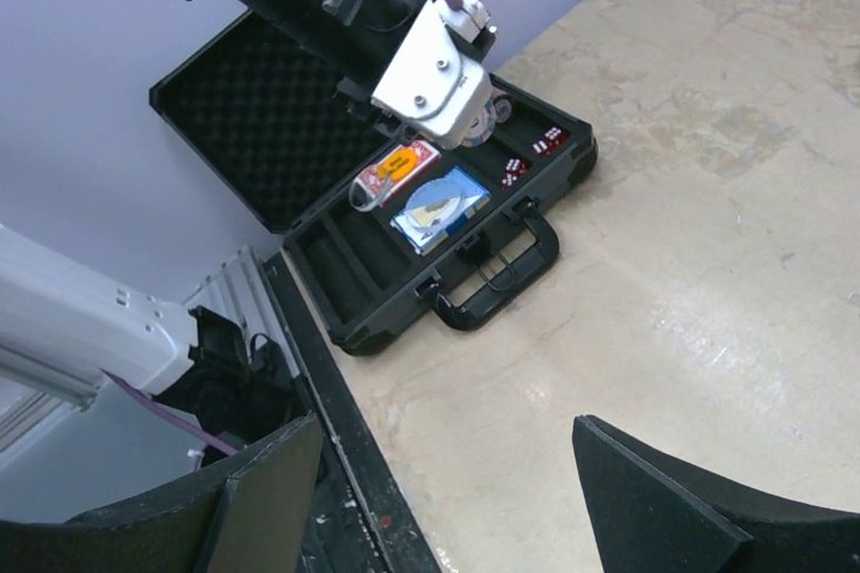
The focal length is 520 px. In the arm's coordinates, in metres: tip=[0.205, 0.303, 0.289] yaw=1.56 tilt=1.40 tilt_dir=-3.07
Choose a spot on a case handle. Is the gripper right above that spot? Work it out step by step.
Case handle: pixel (465, 316)
Spot straight below the gripper: (622, 571)
Gap right in the image ≈ -0.099 m
Gap up in the image ≈ 0.221 m
Image right, in the arm's axes = (cos(yaw), sin(yaw)) = (cos(1.56), sin(1.56)) = (0.011, 1.000)
Image up, in the arm's axes = (-sin(yaw), cos(yaw)) = (-1.000, 0.011)
Move = gap right · image right + gap up · image up = -0.099 · (0.011, 1.000) + 0.221 · (-1.000, 0.011) = (-0.222, -0.097) m
Goal = tip + move = (0.205, 0.303) + (-0.222, -0.097) = (-0.017, 0.206) m
Length of the move = √((-0.222)² + (-0.097)²) = 0.242 m
Lined up (within 0.02 m)? 0.242 ≥ 0.02, so no
